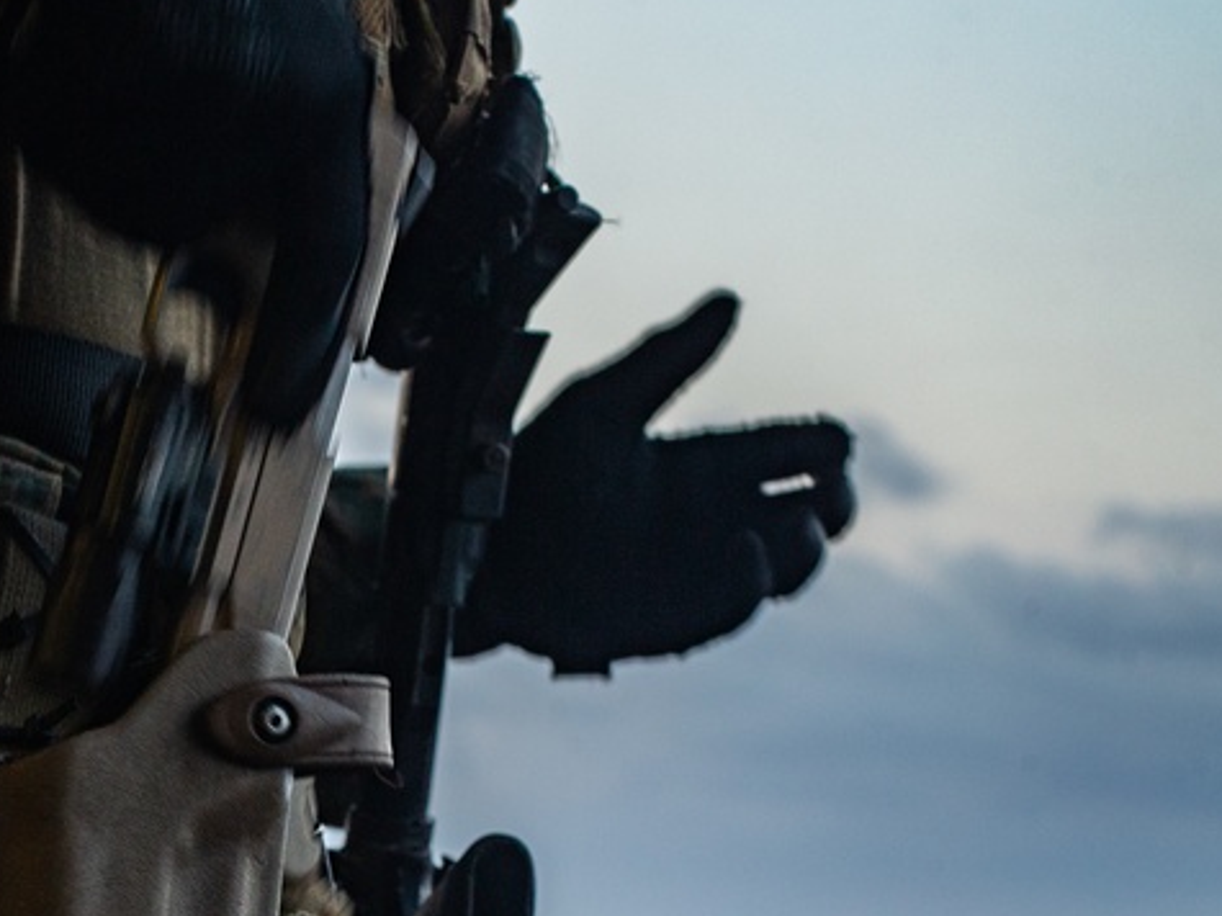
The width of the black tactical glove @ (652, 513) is 0.12 m.
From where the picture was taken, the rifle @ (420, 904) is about 1.80 m away.
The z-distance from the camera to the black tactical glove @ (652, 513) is 1.87 m.
